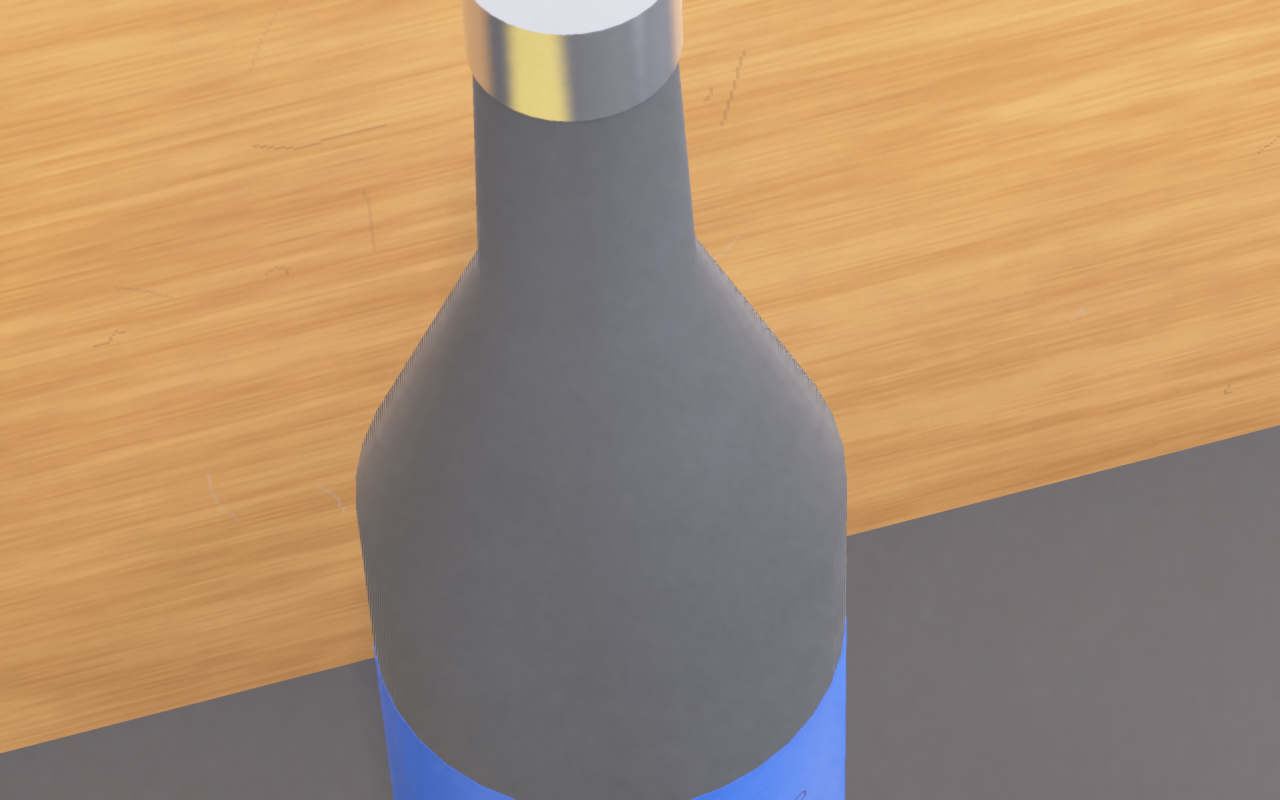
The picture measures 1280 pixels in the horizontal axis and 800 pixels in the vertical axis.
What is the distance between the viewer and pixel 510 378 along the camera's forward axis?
645mm

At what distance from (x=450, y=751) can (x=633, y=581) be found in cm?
5.5

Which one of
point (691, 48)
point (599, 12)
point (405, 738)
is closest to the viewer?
point (599, 12)

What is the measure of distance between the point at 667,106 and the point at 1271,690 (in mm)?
314

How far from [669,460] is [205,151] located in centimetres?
15.4

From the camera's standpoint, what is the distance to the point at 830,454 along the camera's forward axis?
683 millimetres

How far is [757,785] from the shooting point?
70.1 cm

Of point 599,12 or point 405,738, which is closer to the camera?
point 599,12

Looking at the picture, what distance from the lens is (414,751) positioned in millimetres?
708

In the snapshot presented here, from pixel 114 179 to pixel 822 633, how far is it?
6.34 inches

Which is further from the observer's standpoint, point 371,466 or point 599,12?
point 371,466

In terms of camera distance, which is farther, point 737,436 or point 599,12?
point 737,436

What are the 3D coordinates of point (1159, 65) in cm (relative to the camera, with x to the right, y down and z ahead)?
(9.7, -6.2, 82.8)

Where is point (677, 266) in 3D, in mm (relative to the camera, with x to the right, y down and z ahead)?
(5, -19, 637)

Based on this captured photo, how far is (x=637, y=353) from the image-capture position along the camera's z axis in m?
0.641

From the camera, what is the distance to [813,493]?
26.57 inches

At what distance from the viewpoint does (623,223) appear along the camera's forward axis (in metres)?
0.621

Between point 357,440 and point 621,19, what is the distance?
0.264 m

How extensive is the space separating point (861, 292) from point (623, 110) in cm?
25.5

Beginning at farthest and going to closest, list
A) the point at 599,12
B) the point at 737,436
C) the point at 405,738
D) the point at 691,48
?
the point at 691,48
the point at 405,738
the point at 737,436
the point at 599,12

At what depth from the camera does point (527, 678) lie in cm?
66.8

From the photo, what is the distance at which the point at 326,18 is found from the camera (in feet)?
2.479

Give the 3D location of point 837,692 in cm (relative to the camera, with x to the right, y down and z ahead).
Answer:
(3.2, 4.7, 71.5)
